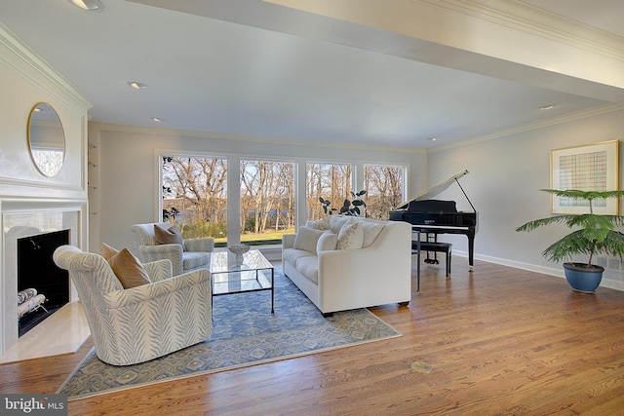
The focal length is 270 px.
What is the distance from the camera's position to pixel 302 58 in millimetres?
2436

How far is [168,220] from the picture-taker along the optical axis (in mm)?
4992

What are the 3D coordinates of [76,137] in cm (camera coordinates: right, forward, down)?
(-286, 331, -85)

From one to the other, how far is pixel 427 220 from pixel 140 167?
200 inches

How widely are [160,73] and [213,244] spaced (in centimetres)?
252

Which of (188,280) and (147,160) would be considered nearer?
(188,280)

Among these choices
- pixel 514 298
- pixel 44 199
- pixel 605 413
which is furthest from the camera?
pixel 514 298

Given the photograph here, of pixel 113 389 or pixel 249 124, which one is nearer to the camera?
pixel 113 389

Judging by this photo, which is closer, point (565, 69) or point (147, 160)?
point (565, 69)

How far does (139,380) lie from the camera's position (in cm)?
183

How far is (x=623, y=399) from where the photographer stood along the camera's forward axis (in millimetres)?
1649

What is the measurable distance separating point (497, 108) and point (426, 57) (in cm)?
267

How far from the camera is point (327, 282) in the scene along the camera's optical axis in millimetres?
2777

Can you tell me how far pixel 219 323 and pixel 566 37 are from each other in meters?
3.78

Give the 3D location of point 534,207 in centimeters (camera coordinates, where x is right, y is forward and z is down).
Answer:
(373, 456, -2)

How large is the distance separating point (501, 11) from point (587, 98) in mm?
2800

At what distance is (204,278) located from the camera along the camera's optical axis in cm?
227

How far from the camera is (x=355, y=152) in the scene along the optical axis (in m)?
6.13

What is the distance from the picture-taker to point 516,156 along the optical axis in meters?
4.83

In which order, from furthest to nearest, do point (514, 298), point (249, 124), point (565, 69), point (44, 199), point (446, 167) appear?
point (446, 167)
point (249, 124)
point (514, 298)
point (44, 199)
point (565, 69)

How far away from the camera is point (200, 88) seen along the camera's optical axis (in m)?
3.08

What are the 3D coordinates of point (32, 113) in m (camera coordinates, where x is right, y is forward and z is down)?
(-2.58, 2.52, -0.87)

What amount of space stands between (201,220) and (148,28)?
3.60 m
